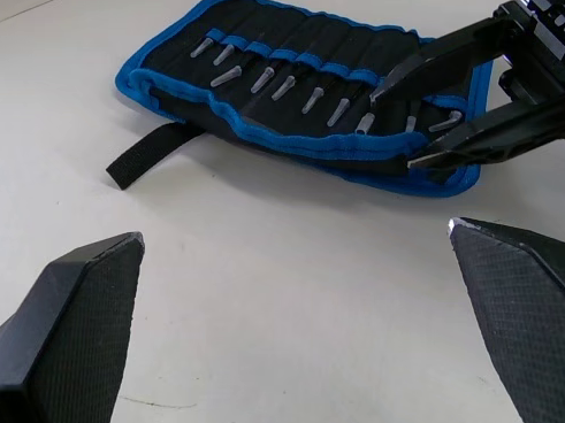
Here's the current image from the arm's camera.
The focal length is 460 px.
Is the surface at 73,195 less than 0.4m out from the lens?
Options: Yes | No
Yes
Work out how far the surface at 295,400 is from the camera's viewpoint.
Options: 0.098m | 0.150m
0.150m
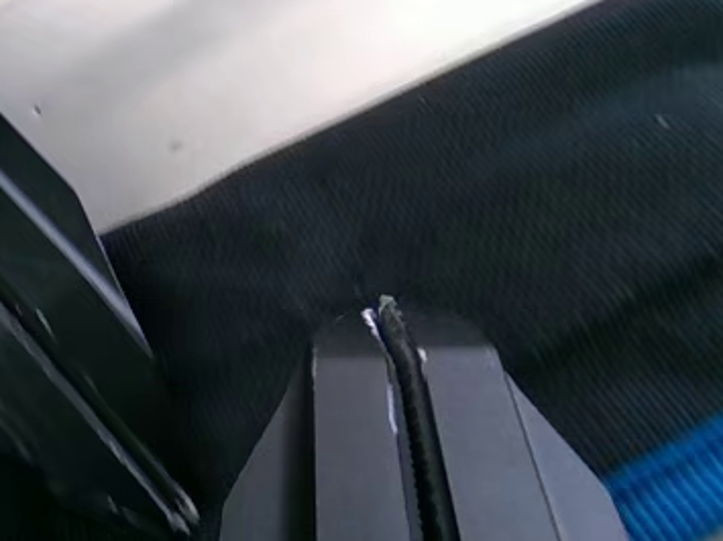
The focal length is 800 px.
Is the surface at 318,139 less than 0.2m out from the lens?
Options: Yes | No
Yes
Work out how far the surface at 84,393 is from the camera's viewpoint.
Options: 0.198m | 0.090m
0.090m
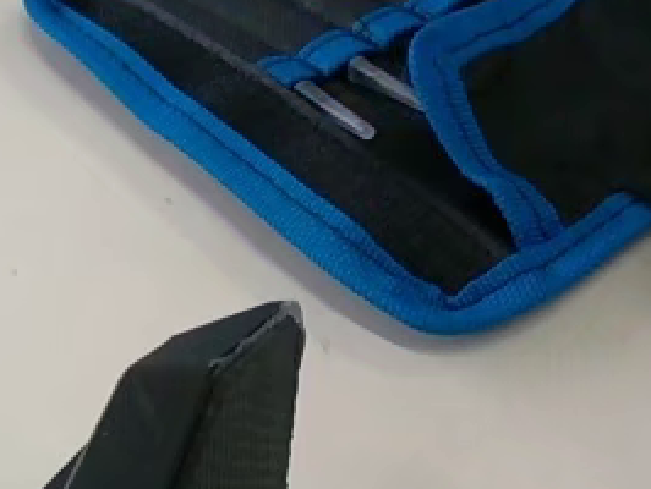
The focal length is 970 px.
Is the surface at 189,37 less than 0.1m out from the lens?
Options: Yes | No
No
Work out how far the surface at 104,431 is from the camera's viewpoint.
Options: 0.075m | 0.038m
0.075m
